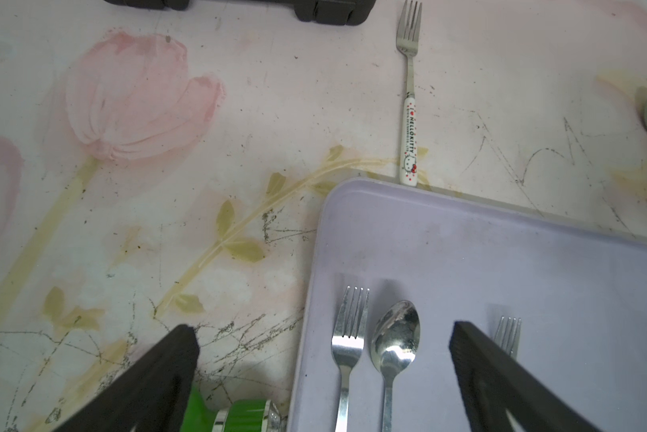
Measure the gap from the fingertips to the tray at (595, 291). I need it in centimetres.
The gap between the jaw tips and the tray at (595, 291) is about 29.6 centimetres.
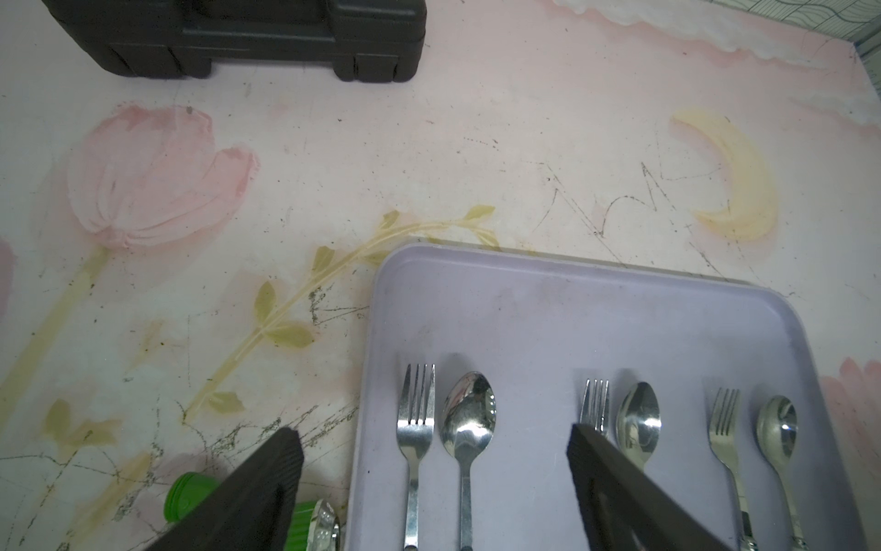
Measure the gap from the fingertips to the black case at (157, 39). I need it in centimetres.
The gap between the jaw tips and the black case at (157, 39) is about 28.6 centimetres.
